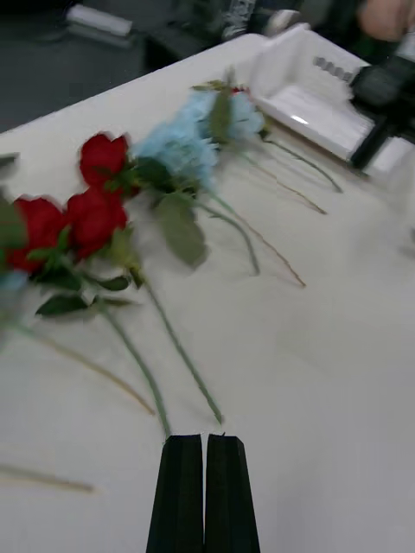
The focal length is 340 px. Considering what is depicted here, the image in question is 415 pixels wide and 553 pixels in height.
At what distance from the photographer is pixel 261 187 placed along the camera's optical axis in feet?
1.958

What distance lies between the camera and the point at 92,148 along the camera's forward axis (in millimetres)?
442

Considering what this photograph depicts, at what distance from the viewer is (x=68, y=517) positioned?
0.281 metres

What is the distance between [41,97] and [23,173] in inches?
64.15

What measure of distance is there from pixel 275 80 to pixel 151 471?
2.735 feet

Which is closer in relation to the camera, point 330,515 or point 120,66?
point 330,515

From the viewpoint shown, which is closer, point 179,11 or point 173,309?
point 173,309

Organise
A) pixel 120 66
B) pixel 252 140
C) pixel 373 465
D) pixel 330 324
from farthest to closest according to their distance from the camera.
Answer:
pixel 120 66 → pixel 252 140 → pixel 330 324 → pixel 373 465

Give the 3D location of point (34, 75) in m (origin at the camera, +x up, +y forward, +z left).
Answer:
(1.103, 1.834, 0.937)

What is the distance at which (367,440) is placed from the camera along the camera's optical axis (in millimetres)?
391

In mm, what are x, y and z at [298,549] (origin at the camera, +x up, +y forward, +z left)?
(-255, 313, -87)

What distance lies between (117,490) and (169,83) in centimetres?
72.8

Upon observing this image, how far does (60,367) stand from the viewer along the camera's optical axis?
1.127ft

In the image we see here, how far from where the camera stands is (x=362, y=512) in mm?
346

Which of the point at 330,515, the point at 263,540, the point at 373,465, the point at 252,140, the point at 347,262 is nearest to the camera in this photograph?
the point at 263,540

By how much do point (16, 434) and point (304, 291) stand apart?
0.386 m

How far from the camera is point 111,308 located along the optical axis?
0.394 metres

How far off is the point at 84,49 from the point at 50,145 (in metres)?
2.079

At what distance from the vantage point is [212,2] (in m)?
1.787

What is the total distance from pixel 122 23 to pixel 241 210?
7.620ft

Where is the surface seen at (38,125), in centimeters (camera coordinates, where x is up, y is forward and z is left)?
(23.8, 52.9, 26.3)

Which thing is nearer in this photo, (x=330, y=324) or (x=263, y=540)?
(x=263, y=540)

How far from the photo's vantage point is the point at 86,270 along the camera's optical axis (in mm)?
411
